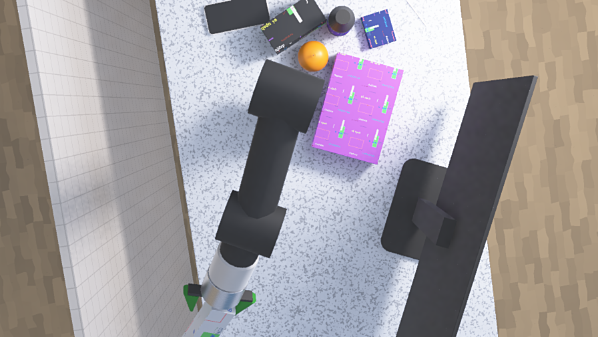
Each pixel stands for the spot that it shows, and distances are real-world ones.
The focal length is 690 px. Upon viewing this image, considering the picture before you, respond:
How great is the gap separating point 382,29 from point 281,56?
230mm

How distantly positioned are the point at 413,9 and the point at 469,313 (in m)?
0.705

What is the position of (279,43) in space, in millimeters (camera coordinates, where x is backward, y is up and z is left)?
(-1457, 266, 40)

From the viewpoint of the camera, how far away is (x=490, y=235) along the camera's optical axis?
2532mm

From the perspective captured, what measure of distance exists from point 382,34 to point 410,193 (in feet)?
1.179

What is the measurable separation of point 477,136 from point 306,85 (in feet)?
1.635

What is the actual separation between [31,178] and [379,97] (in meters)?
1.552

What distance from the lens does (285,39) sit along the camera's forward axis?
1.457 meters

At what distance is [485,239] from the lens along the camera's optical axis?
1.115 m

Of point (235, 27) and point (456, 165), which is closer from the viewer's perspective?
point (456, 165)

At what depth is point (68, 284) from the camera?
4.353ft

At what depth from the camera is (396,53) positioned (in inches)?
60.27

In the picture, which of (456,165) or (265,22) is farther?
(265,22)

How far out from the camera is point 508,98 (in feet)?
3.896

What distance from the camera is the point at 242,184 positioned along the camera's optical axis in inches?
39.80

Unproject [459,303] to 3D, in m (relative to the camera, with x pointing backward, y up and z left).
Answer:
(-1.136, -0.223, -0.265)

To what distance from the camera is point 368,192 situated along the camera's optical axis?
1560 millimetres

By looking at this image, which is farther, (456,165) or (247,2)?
(247,2)

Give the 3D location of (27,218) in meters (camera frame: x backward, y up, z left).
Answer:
(-2.520, -0.182, 0.996)

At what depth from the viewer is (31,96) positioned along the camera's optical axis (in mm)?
2479

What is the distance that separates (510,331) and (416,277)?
1274 millimetres
